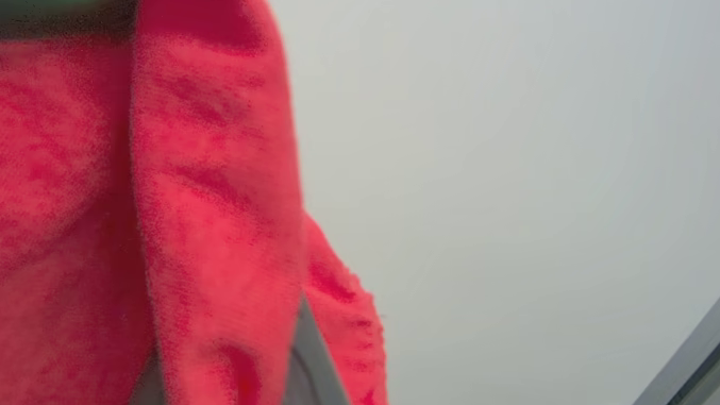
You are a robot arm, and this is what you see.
Question: Would you say point (554, 296) sits under 100 cm away from the camera? True or false?
Answer: true

Question: Guess how far point (702, 350) is from the lens.
Answer: 60.2 cm

Question: Need to know if point (514, 356) is further from the camera than point (547, 0). True or false?
Answer: true

Question: What's the camera's distance to point (605, 90)?
Answer: 52.8 cm

Question: Work out how far point (702, 350) is from point (514, 356).
Answer: 17.8 cm

Question: Between point (294, 26) and point (401, 403), which is further from where the shot was taken?
Answer: point (401, 403)

